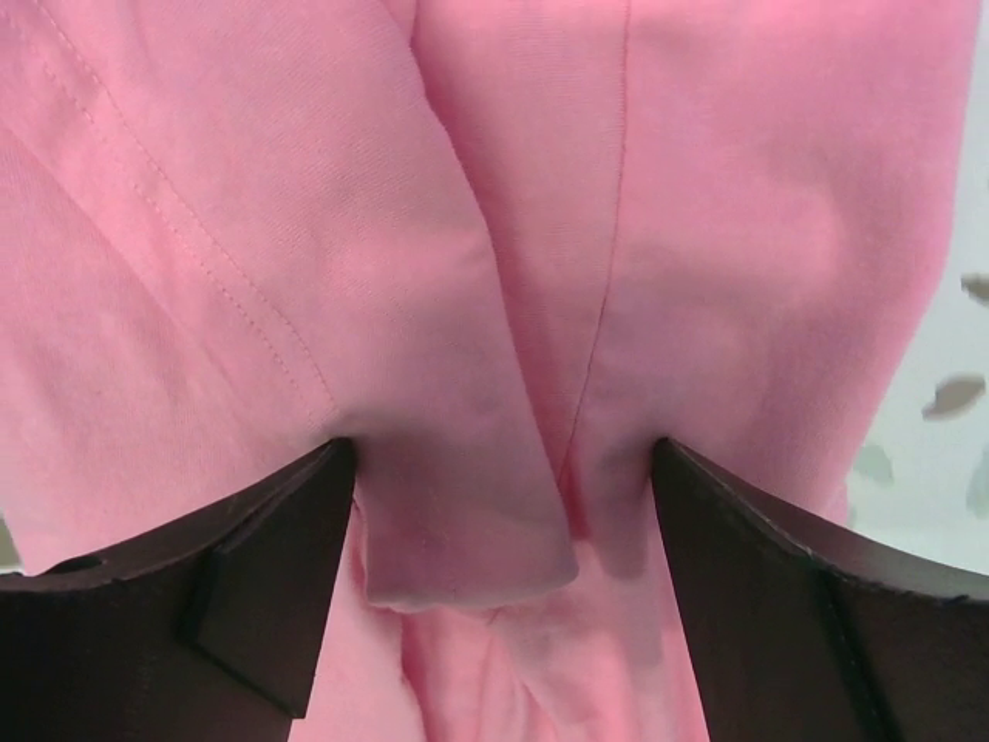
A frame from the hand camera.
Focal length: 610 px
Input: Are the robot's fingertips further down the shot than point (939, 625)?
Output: No.
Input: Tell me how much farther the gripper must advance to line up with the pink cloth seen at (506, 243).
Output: 27mm.
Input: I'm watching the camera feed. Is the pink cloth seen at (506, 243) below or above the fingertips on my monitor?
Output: Above.
